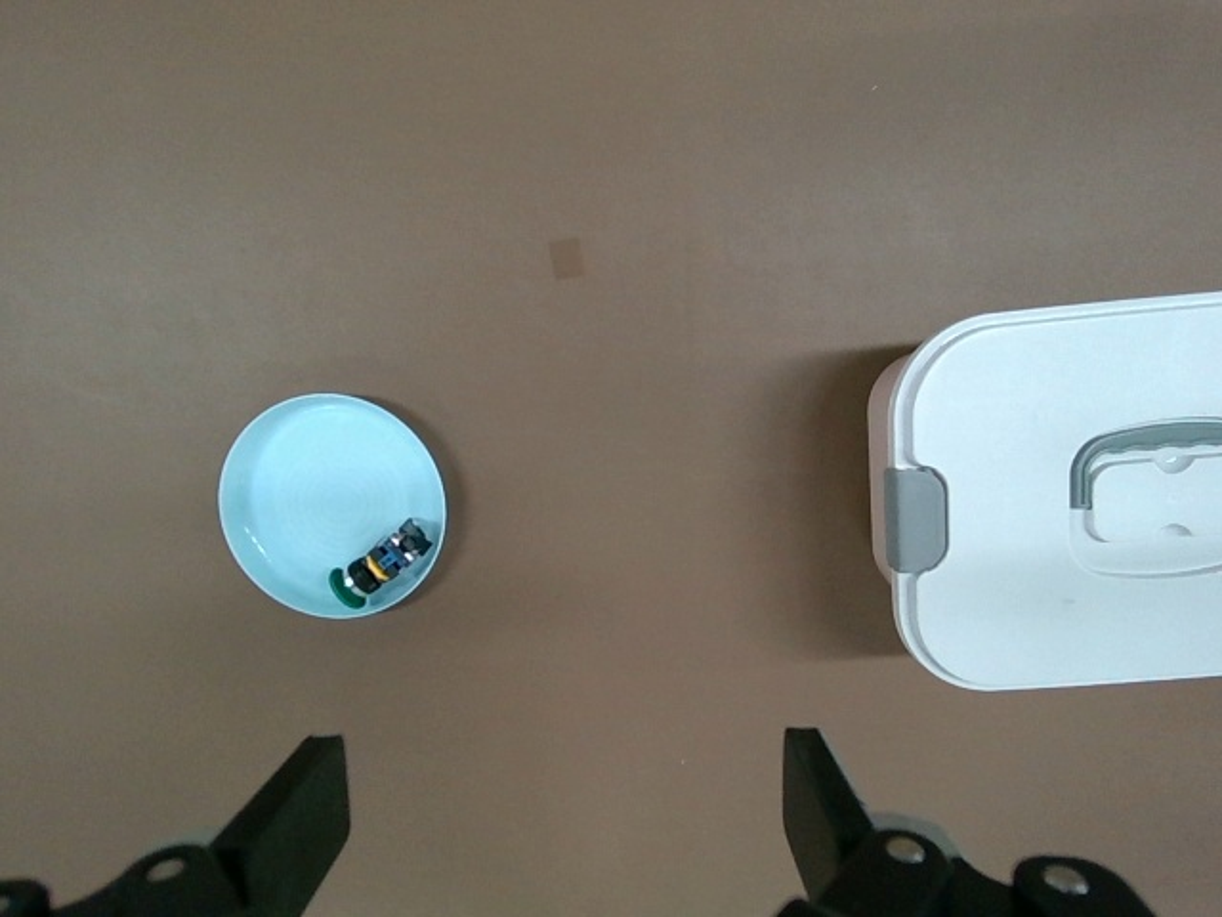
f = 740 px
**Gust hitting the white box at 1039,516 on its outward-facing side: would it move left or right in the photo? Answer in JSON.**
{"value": "left"}

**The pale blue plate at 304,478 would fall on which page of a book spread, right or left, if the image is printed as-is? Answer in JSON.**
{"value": "left"}

